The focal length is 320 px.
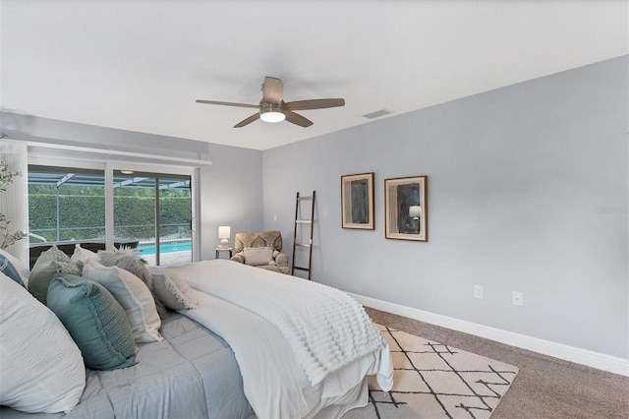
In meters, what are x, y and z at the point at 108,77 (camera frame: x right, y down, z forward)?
(-1.74, -1.11, 2.66)

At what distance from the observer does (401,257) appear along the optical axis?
378 centimetres

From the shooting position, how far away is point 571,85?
8.59 ft

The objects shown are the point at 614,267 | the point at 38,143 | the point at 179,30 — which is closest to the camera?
the point at 179,30

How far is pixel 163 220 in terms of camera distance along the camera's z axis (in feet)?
15.7

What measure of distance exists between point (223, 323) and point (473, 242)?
2584 millimetres

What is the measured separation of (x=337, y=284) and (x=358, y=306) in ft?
8.08

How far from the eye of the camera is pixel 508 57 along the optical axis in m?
2.41

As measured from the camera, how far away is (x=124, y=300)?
61.0 inches

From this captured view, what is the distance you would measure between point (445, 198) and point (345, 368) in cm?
224

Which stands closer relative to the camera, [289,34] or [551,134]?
[289,34]

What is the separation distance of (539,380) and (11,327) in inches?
121

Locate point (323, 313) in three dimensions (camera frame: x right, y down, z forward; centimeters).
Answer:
(6, 63, 191)

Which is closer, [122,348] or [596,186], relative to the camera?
[122,348]

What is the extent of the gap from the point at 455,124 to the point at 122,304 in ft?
10.8

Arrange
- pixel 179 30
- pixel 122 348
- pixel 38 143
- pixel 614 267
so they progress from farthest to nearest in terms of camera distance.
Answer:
1. pixel 38 143
2. pixel 614 267
3. pixel 179 30
4. pixel 122 348

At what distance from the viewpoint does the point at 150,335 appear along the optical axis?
1.56 m

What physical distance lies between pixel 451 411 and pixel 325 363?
0.99 metres

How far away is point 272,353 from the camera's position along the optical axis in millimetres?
1547

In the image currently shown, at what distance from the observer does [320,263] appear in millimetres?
4781

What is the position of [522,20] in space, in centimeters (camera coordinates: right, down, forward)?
(128, -116, 194)

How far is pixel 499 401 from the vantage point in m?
2.08

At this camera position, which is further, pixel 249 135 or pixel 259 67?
pixel 249 135
